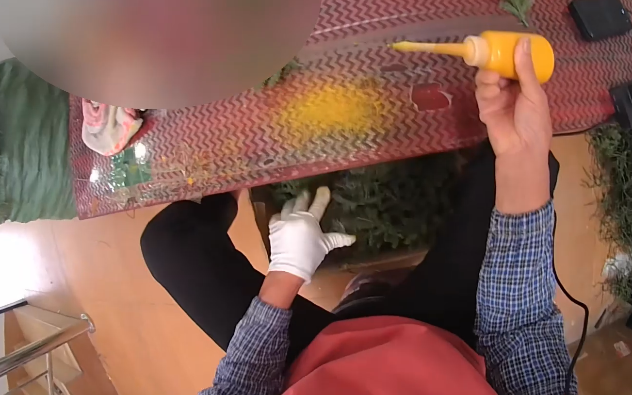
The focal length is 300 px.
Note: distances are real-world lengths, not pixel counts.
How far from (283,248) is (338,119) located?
0.193m

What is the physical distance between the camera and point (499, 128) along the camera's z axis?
239 millimetres

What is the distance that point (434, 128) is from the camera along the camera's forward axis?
0.371m

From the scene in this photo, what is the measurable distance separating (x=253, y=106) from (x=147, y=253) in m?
0.282

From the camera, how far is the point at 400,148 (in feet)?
1.262

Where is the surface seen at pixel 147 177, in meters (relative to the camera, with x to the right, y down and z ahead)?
(-0.308, -0.033, 0.483)

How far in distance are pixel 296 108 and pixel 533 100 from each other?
1.002 feet

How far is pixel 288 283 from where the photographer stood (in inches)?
15.06

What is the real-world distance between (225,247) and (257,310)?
0.165m

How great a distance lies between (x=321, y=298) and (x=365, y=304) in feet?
0.752

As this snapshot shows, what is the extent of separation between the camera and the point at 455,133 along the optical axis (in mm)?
366

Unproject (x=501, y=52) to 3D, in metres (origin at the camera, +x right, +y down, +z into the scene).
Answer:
(0.174, -0.135, 0.216)

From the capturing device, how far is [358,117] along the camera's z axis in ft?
1.285

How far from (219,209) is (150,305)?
803 mm

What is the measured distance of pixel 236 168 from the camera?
1.432 feet

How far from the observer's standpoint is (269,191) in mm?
705

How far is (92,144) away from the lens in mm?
515

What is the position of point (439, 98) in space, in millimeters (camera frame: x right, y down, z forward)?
(167, -133, 363)
